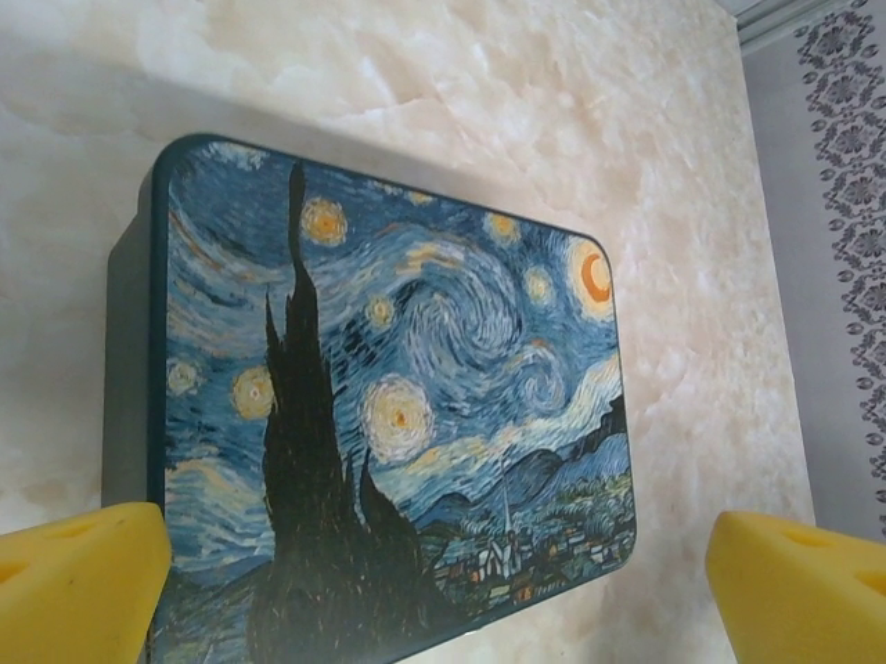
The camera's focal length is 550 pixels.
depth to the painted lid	5.9 inches
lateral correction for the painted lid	left 0.4 inches
